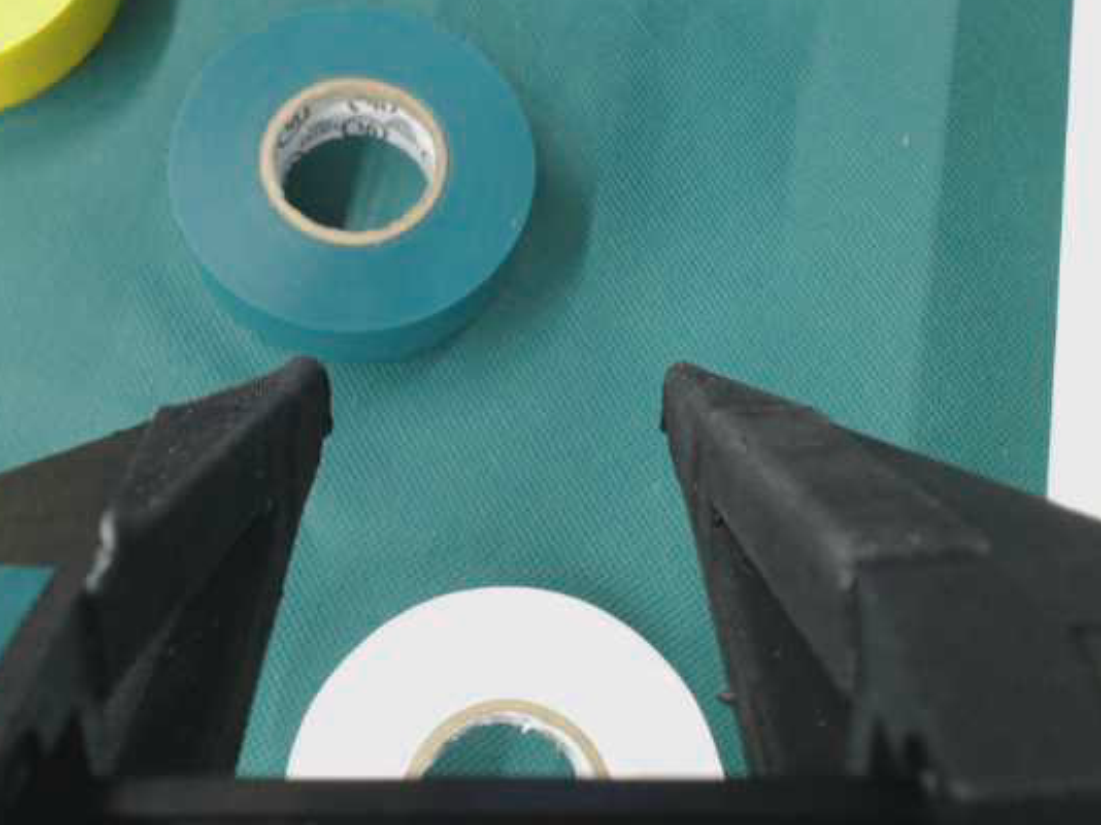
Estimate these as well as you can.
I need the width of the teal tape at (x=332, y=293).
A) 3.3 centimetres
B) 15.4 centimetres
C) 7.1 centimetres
C)
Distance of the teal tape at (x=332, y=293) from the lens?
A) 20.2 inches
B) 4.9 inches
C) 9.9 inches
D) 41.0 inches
C)
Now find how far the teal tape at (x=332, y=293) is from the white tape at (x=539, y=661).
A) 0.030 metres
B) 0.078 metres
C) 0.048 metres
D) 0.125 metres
B)
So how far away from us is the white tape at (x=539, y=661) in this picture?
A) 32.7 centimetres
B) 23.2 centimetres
B)
